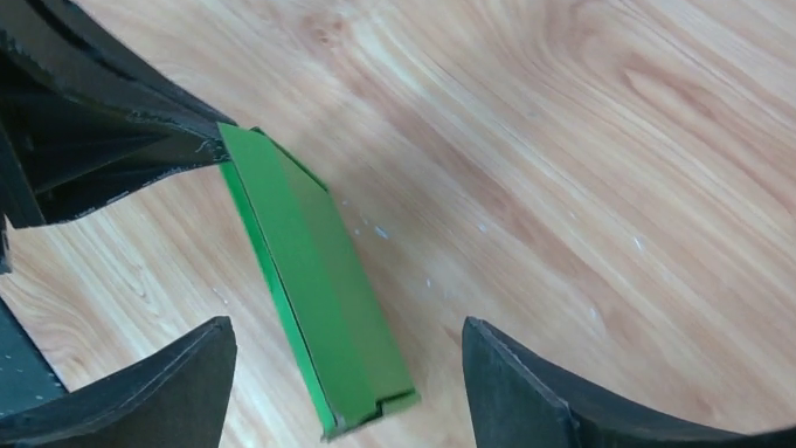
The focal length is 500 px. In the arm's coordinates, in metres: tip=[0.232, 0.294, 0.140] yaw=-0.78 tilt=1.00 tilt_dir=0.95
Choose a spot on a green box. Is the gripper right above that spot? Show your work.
Green box: at (351, 363)
Going straight down, the gripper lands at: (386, 327)
Offset right in the picture: about -0.001 m
Offset up in the picture: about -0.012 m
Picture right, in the arm's axes = (cos(yaw), sin(yaw)) = (cos(-0.78), sin(-0.78)) = (0.711, -0.703)
Picture up, in the arm's axes = (-sin(yaw), cos(yaw)) = (0.703, 0.711)
Move = offset right * picture right + offset up * picture up = -0.001 * (0.711, -0.703) + (-0.012) * (0.703, 0.711) = (-0.009, -0.008) m
Goal = tip + move = (0.232, 0.294) + (-0.009, -0.008) = (0.223, 0.286) m
Distance to move = sqrt((-0.009)^2 + (-0.008)^2) = 0.012 m
Lined up (within 0.02 m)? 0.012 < 0.02, so yes
